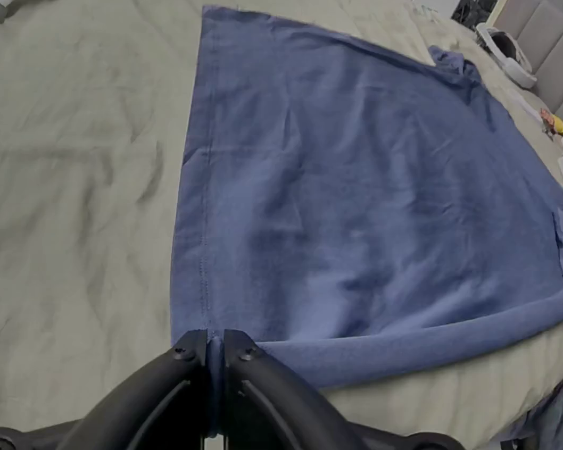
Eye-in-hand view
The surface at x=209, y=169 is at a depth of 209 millimetres.
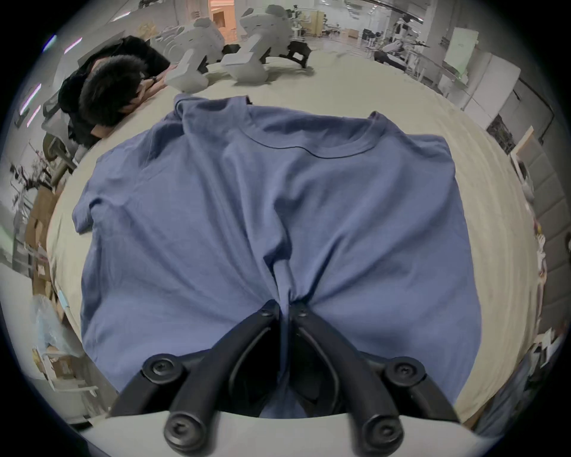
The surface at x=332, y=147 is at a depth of 159 millimetres.
